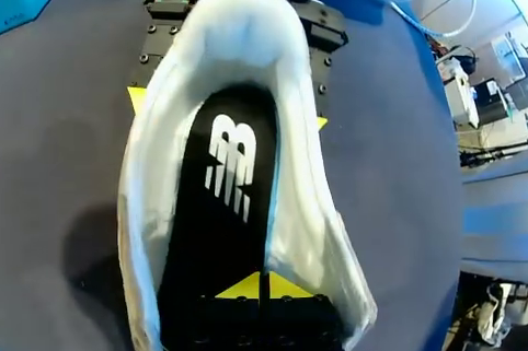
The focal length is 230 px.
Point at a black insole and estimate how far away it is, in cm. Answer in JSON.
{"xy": [219, 229], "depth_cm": 10.8}
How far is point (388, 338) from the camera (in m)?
0.20
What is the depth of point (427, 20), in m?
1.43
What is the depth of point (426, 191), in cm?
23.5
